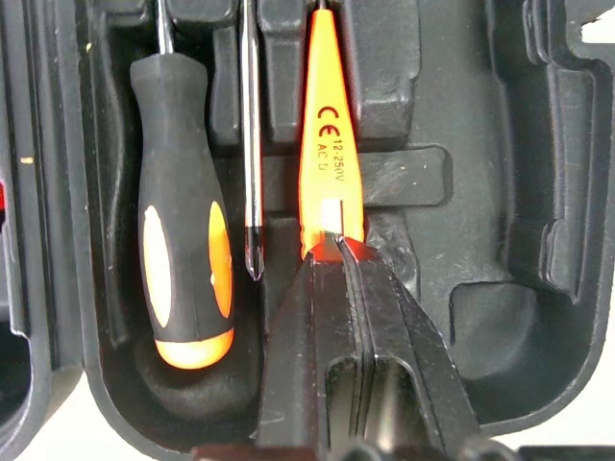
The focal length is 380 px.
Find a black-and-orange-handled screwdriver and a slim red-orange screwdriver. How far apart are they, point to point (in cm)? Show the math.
Black-and-orange-handled screwdriver: at (184, 260), depth ~ 9.5 cm
Slim red-orange screwdriver: at (329, 144), depth ~ 10.2 cm
Gap across the image ~ 4.8 cm
Depth gap = 10.2 - 9.5 = 0.7 cm
Distance = sqrt(gap across the image**2 + depth gap**2) = sqrt(4.8**2 + 0.7**2) = 4.9 cm
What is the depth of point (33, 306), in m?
0.091
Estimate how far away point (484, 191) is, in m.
0.119
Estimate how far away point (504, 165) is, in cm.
11.9
